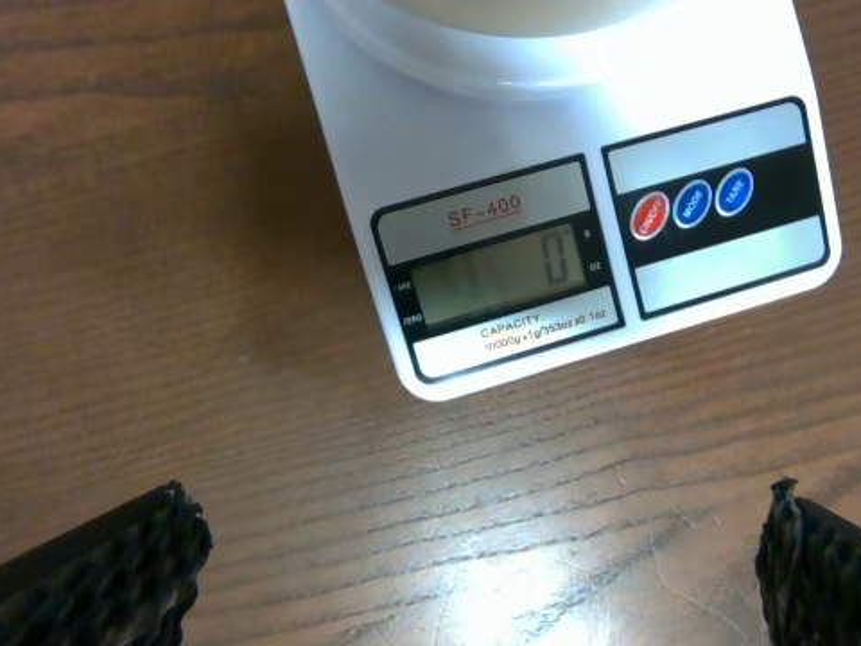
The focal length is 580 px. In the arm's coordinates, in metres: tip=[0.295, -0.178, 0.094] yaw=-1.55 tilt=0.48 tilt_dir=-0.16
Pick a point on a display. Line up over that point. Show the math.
Display: pixel (521, 270)
Going straight down, the gripper lands at: (455, 428)
Error right in the picture ≈ 0.018 m
Error up in the picture ≈ 0.052 m
Picture right, in the arm's axes = (cos(yaw), sin(yaw)) = (cos(-1.55), sin(-1.55)) = (0.021, -1.000)
Picture up, in the arm's axes = (-sin(yaw), cos(yaw)) = (1.000, 0.021)
Move = error right * picture right + error up * picture up = 0.018 * (0.021, -1.000) + 0.052 * (1.000, 0.021) = (0.052, -0.017) m
Target = tip + move = (0.295, -0.178) + (0.052, -0.017) = (0.347, -0.195) m
Length of the move = sqrt(0.052^2 + (-0.017)^2) = 0.055 m
Lined up before moving (within 0.02 m)? 0.055 >= 0.02, so no
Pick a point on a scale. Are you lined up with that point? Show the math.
Scale: pixel (583, 173)
Going straight down, the gripper lands at: (455, 428)
Error right in the picture ≈ 0.037 m
Error up in the picture ≈ 0.082 m
Picture right, in the arm's axes = (cos(yaw), sin(yaw)) = (cos(-1.55), sin(-1.55)) = (0.021, -1.000)
Picture up, in the arm's axes = (-sin(yaw), cos(yaw)) = (1.000, 0.021)
Move = error right * picture right + error up * picture up = 0.037 * (0.021, -1.000) + 0.082 * (1.000, 0.021) = (0.083, -0.035) m
Target = tip + move = (0.295, -0.178) + (0.083, -0.035) = (0.378, -0.213) m
Length of the move = sqrt(0.083^2 + (-0.035)^2) = 0.090 m
Lined up (within 0.02 m)? 0.090 >= 0.02, so no
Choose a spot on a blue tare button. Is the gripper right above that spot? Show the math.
Blue tare button: pixel (691, 205)
Going straight down, the gripper lands at: (455, 428)
Error right in the picture ≈ 0.073 m
Error up in the picture ≈ 0.074 m
Picture right, in the arm's axes = (cos(yaw), sin(yaw)) = (cos(-1.55), sin(-1.55)) = (0.021, -1.000)
Picture up, in the arm's axes = (-sin(yaw), cos(yaw)) = (1.000, 0.021)
Move = error right * picture right + error up * picture up = 0.073 * (0.021, -1.000) + 0.074 * (1.000, 0.021) = (0.076, -0.071) m
Target = tip + move = (0.295, -0.178) + (0.076, -0.071) = (0.371, -0.249) m
Length of the move = sqrt(0.076^2 + (-0.071)^2) = 0.104 m
Lined up (within 0.02 m)? 0.104 >= 0.02, so no
